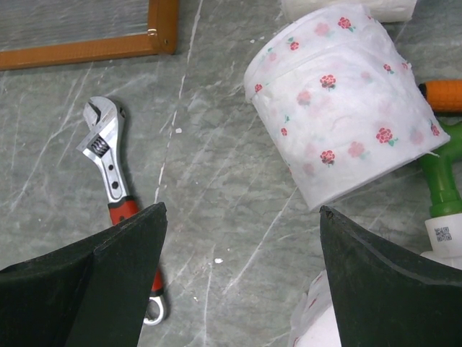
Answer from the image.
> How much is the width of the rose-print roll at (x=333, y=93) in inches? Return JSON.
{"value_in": 4.1}
